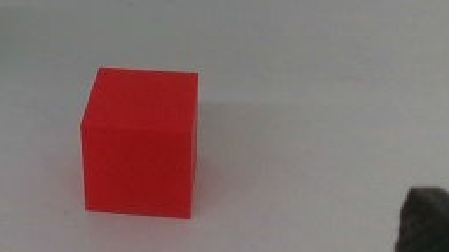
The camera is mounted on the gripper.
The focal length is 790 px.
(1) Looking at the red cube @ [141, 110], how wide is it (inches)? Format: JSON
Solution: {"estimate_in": 2.0}
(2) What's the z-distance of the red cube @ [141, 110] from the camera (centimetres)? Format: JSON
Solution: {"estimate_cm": 35.8}
